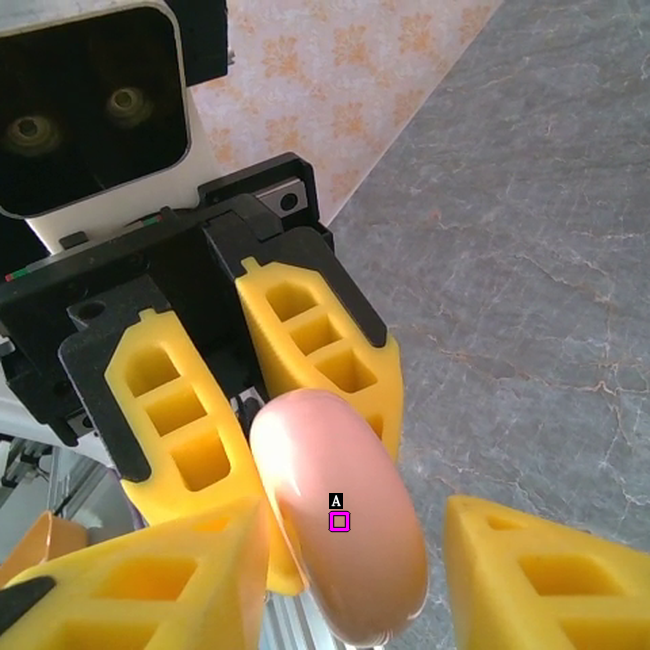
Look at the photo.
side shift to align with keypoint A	0.3 centimetres left
